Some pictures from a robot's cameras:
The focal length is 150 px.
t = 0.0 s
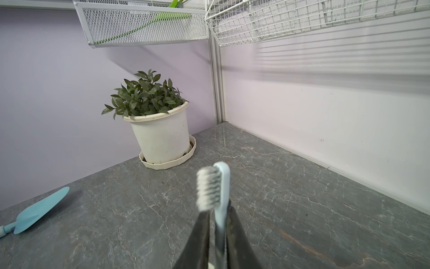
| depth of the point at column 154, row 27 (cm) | 33.4 |
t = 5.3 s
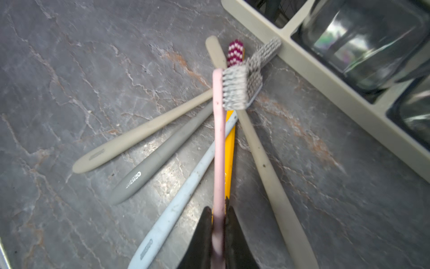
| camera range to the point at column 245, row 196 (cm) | 12.1 |
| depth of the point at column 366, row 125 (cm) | 10.9 |
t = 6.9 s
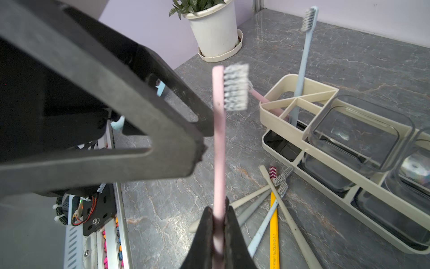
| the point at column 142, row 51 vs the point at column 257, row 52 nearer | point at column 142, row 51 |
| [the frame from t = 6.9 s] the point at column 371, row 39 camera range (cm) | 36.9 |
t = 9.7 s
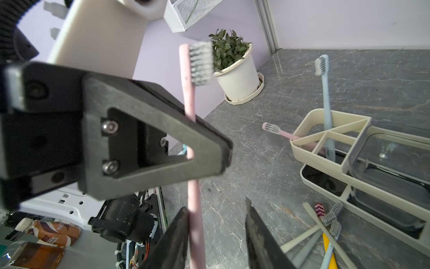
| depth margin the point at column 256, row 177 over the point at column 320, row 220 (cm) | 11.0 |
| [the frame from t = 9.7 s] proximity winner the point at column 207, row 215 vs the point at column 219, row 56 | point at column 207, row 215 |
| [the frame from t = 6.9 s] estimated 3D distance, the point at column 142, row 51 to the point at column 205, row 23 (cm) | 36.5 |
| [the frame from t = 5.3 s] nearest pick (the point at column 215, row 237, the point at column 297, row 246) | point at column 215, row 237 |
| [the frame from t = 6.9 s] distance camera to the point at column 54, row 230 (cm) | 33.3 |
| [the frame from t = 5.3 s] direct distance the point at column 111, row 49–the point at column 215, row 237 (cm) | 17.8 |
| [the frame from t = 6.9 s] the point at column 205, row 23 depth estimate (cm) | 41.1 |
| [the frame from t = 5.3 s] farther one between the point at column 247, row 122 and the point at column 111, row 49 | point at column 111, row 49 |
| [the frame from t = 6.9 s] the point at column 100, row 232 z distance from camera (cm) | 30.7 |
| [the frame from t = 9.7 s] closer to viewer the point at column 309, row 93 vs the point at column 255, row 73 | point at column 309, row 93 |
